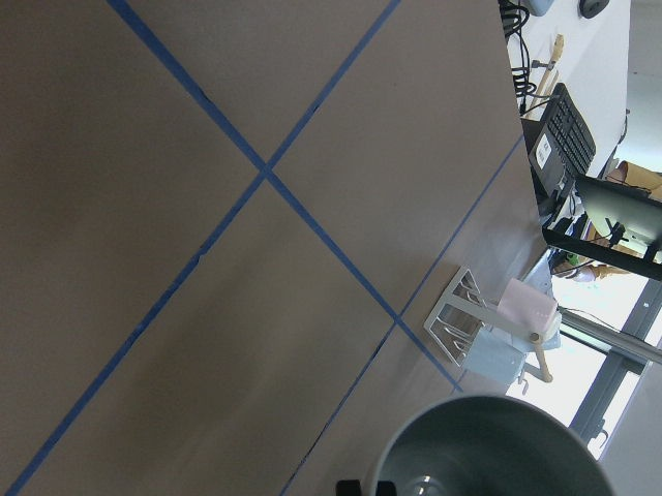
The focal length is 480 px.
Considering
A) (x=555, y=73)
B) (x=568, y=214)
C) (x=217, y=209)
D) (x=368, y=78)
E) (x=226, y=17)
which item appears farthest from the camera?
(x=568, y=214)

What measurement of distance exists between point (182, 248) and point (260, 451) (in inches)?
13.14

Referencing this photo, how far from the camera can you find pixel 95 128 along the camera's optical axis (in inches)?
13.49

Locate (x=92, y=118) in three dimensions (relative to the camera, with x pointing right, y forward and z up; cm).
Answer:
(-16.8, 33.8, 9.4)

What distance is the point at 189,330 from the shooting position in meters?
0.471

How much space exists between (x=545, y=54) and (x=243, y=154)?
0.851 meters

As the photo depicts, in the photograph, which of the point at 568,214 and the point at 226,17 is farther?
the point at 568,214

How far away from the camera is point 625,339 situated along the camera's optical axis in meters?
1.320

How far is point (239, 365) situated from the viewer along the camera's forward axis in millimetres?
542

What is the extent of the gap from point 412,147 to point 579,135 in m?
0.890

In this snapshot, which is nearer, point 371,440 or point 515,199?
point 371,440

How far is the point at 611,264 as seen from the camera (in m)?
1.203

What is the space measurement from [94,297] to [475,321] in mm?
802

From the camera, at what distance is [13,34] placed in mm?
289

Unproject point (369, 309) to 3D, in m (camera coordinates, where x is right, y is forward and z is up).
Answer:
(0.056, 0.697, -0.085)

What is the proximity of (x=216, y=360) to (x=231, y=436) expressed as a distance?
124 millimetres

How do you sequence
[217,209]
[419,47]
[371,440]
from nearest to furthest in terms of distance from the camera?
[217,209], [419,47], [371,440]

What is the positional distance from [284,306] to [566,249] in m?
0.977

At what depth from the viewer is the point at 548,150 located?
1.054 m

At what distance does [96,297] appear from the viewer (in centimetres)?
39.0

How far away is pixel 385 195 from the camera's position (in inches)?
24.47

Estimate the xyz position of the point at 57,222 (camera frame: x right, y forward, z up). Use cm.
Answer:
(-19.8, 34.7, 2.0)

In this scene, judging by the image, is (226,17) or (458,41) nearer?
(226,17)
